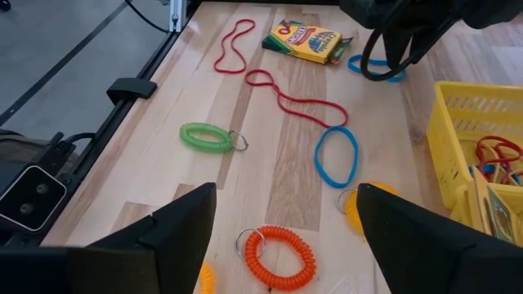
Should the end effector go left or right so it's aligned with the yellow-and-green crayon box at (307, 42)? right
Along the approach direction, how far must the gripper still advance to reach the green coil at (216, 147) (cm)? 16.0
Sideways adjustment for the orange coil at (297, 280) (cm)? right by 1.5
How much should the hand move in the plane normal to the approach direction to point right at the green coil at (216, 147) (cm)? left by 5.7, down by 4.0
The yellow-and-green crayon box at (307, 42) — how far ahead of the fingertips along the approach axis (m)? 0.301
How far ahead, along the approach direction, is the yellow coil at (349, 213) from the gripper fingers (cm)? 9.4
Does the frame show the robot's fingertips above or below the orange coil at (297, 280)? above
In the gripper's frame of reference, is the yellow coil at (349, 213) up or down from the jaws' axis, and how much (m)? down by 0.075
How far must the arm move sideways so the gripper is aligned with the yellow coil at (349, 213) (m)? right by 0.063
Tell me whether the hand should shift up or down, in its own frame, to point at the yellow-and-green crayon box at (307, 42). up
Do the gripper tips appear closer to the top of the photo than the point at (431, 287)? yes
